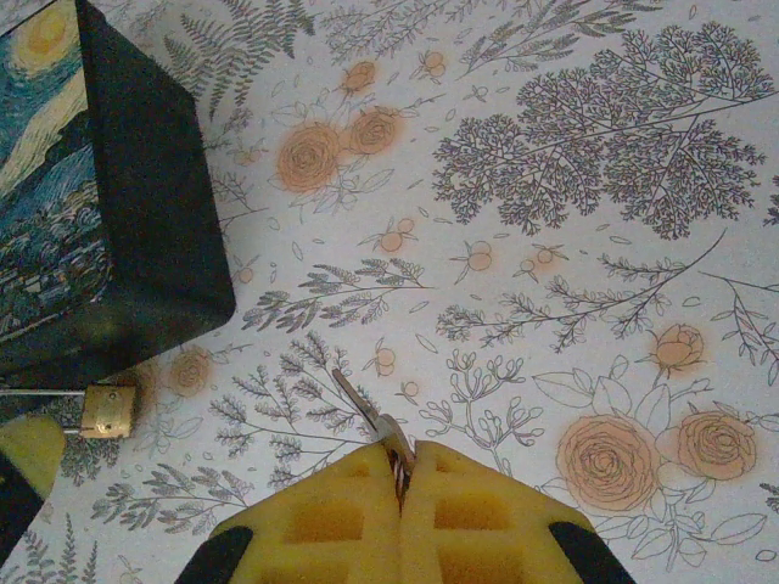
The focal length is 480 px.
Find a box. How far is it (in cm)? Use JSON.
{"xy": [115, 274], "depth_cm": 19.4}
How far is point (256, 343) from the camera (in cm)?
26.3
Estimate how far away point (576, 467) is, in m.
0.200
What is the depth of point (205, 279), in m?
0.251
